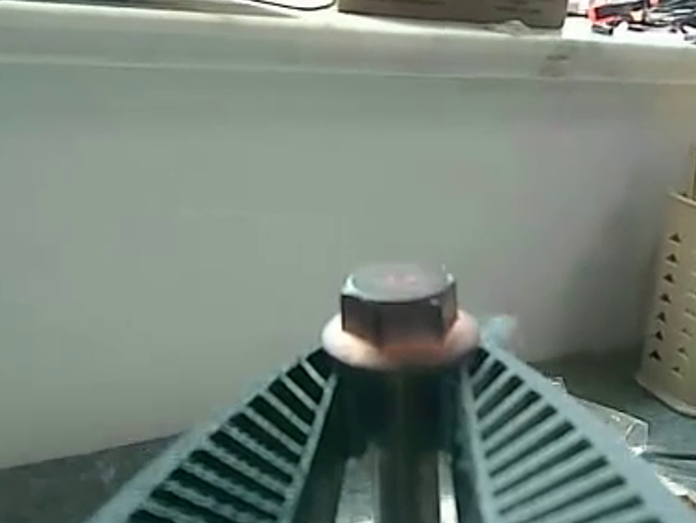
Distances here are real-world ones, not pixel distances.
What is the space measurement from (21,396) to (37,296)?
0.061 meters

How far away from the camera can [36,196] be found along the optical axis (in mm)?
458

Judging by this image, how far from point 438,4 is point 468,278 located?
19.7cm

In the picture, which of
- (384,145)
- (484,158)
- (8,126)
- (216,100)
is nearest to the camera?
(8,126)

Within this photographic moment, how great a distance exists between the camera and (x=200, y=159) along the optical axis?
489 millimetres

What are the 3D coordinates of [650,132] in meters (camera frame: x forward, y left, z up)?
(0.637, -0.239, 0.102)

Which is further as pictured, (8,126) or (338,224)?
(338,224)

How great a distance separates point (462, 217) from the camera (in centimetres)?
58.6

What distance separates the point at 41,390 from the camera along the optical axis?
50.0cm

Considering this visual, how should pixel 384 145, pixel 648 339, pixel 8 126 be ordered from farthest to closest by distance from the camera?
1. pixel 648 339
2. pixel 384 145
3. pixel 8 126

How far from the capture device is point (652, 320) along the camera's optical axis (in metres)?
0.638

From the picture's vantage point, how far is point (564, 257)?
2.118 ft

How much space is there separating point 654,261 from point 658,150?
0.101 metres

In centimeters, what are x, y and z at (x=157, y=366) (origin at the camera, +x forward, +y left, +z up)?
(52.6, 11.6, -6.4)

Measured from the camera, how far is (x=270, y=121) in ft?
1.634

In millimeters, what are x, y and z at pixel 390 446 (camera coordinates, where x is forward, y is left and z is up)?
(112, -6, -25)

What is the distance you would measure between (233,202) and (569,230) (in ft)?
0.898

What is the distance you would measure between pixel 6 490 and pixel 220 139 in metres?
0.229

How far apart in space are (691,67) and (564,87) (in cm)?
10.5

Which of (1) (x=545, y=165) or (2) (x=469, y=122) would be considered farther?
(1) (x=545, y=165)

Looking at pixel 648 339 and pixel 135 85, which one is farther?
pixel 648 339

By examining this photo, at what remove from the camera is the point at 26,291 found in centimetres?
47.5

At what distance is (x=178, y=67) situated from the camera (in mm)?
438
